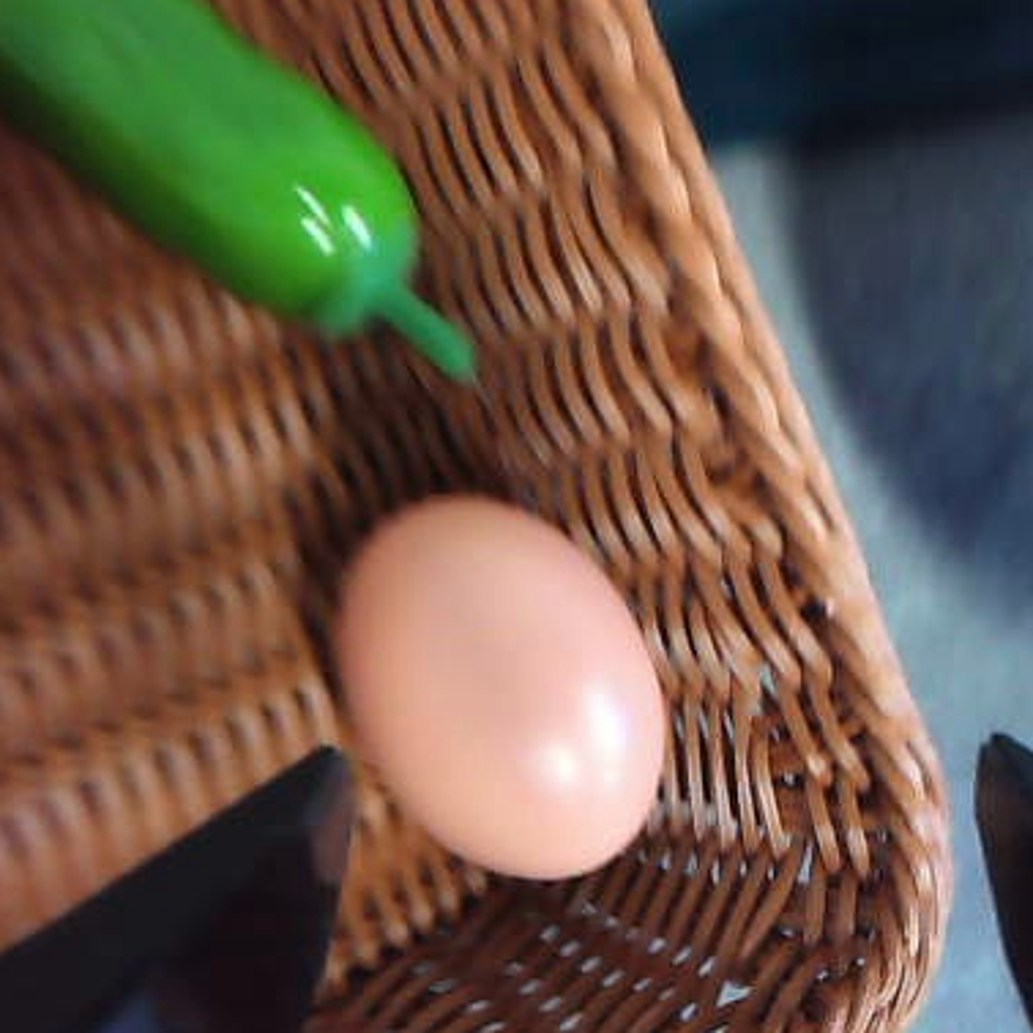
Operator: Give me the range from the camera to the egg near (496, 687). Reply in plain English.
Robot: Relative to the camera, the egg near (496, 687) sits at a depth of 17.6 cm.
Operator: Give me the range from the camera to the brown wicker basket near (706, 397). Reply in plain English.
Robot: Relative to the camera, the brown wicker basket near (706, 397) sits at a depth of 19.3 cm.
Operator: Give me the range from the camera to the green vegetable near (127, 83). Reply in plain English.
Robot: Relative to the camera, the green vegetable near (127, 83) sits at a depth of 17.0 cm.
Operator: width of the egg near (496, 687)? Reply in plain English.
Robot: The width across the egg near (496, 687) works out to 6.0 cm.
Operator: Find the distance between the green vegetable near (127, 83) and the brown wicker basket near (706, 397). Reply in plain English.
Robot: The brown wicker basket near (706, 397) lies at a distance from the green vegetable near (127, 83) of about 9.2 cm.
